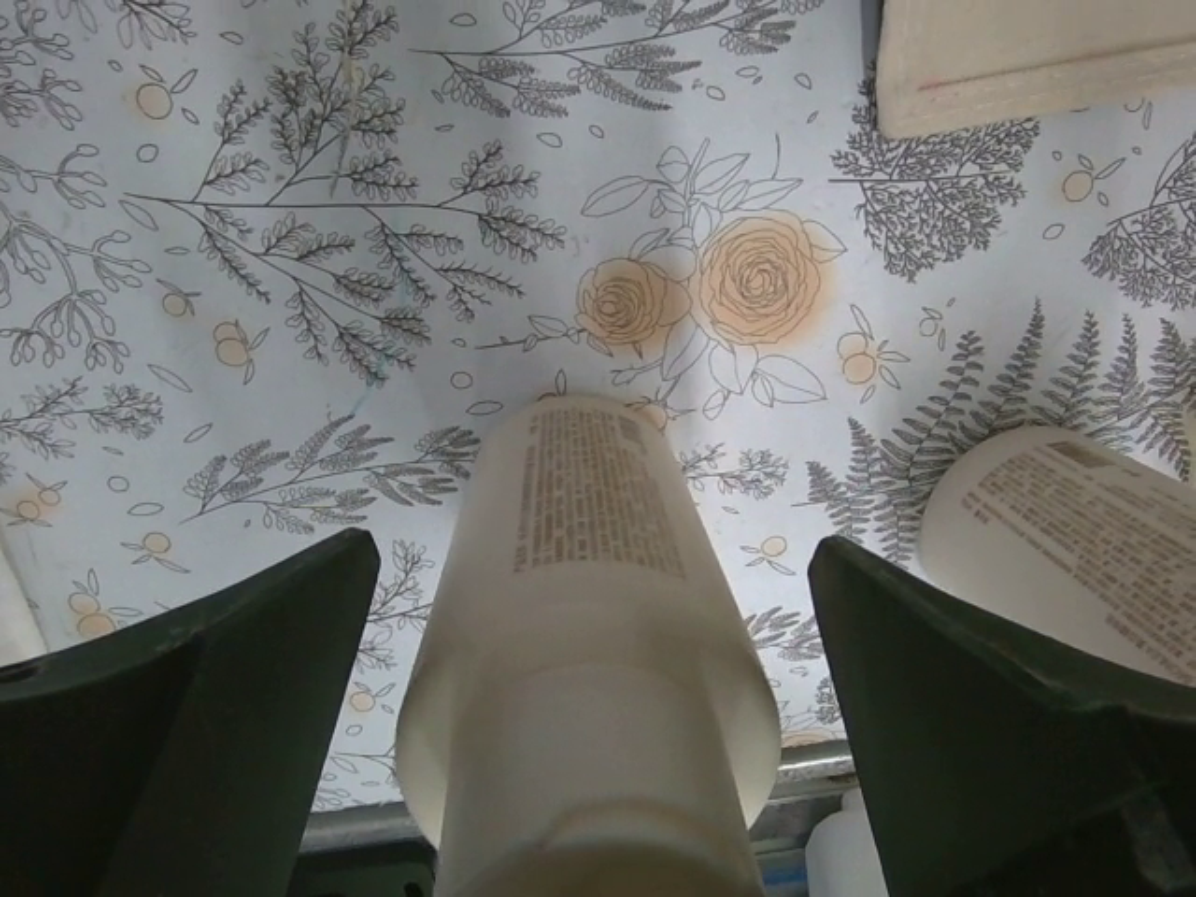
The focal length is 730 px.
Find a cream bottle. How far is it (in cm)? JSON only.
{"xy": [589, 712], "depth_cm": 10.7}
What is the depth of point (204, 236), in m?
0.207
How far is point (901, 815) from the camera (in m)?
0.105
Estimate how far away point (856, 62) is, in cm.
20.0
